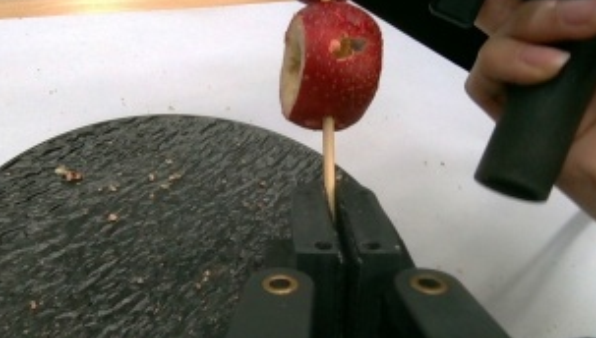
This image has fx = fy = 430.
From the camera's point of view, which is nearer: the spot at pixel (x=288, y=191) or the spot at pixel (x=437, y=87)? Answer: spot at pixel (x=288, y=191)
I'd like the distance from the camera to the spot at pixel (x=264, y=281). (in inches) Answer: 2.8
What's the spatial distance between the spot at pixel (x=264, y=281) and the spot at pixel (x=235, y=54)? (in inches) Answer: 13.9
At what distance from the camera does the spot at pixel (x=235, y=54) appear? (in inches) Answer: 15.6
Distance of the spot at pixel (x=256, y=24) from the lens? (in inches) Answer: 18.3
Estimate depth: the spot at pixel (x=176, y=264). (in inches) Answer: 7.7
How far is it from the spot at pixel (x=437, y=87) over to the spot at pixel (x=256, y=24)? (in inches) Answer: 7.9
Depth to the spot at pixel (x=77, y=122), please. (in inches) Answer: 10.7
